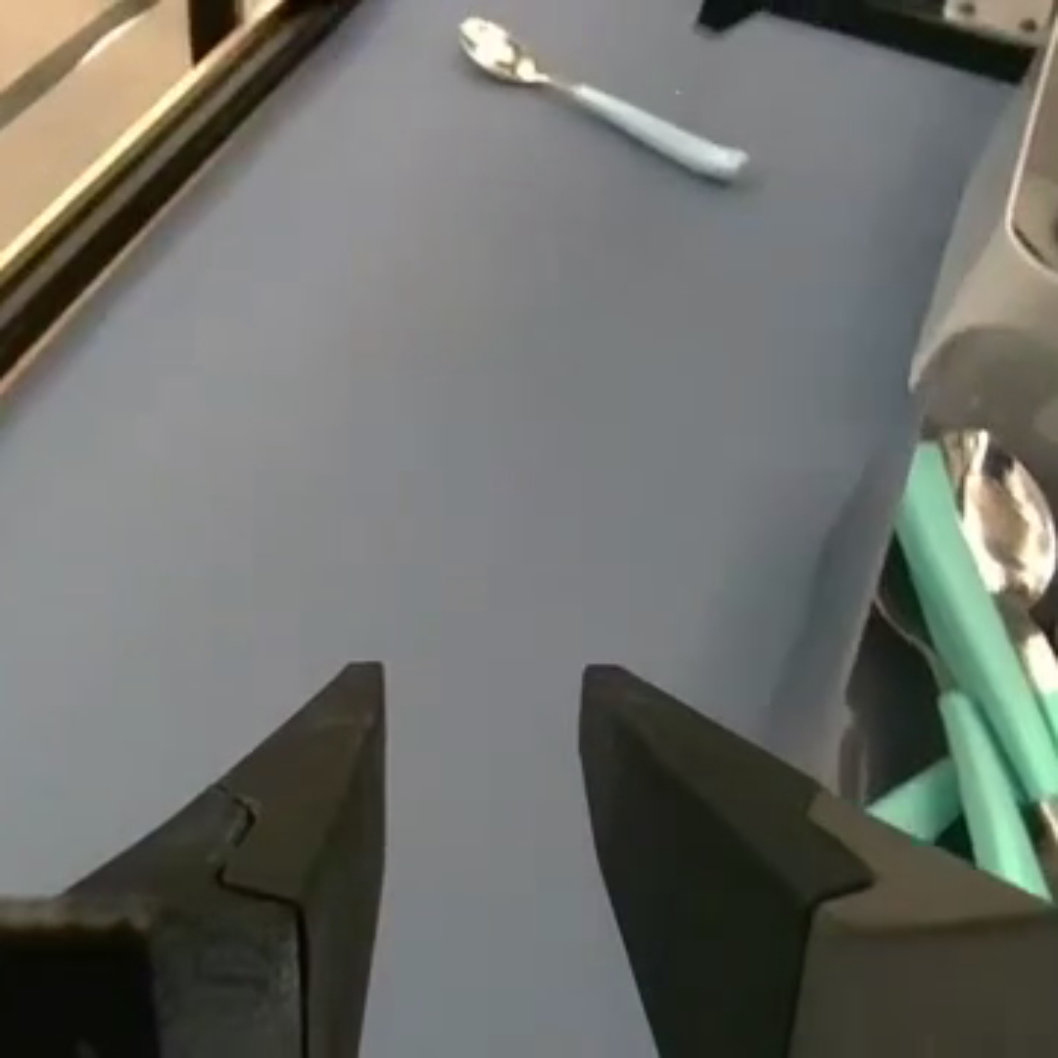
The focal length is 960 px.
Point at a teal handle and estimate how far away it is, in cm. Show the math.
Location: (959, 603)
Opposite edges: (908, 472), (1037, 800)
Size in pixels = √((1037 - 908)² + (800 - 472)²) = 352 px
Actual size ≈ 9.9 cm
Depth = focal length · actual size / size in pixels = 960 · 9.9 / 352 = 27.0 cm
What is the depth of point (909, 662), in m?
0.30
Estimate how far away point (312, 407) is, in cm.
34.9
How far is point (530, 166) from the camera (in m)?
0.43
